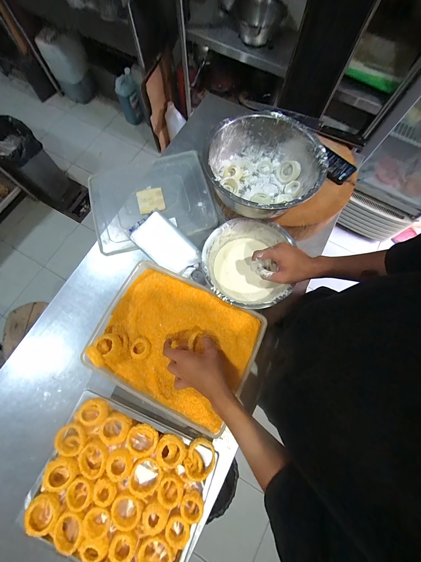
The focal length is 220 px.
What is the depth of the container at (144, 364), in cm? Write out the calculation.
Edge pixels: (107, 310), (244, 382)
Real size ≈ 37.9 cm
Size in the image = √((244 - 107)² + (382 - 310)²) = 155 px
Distance = focal length · real size / size in the image = 220 · 37.9 / 155 = 53.8 cm
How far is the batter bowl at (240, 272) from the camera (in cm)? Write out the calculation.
Edge pixels: (204, 244), (294, 244)
Real size ≈ 23.8 cm
Size in the image = 294 - 204 = 90 px
Distance = focal length · real size / size in the image = 220 · 23.8 / 90 = 58.2 cm
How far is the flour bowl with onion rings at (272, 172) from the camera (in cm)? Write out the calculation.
Edge pixels: (202, 166), (328, 166)
Real size ≈ 31.5 cm
Size in the image = 328 - 202 = 126 px
Distance = focal length · real size / size in the image = 220 · 31.5 / 126 = 55.0 cm
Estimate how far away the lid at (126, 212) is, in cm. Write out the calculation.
Edge pixels: (93, 220), (212, 195)
Real size ≈ 37.4 cm
Size in the image = √((212 - 93)² + (220 - 195)²) = 122 px
Distance = focal length · real size / size in the image = 220 · 37.4 / 122 = 67.4 cm
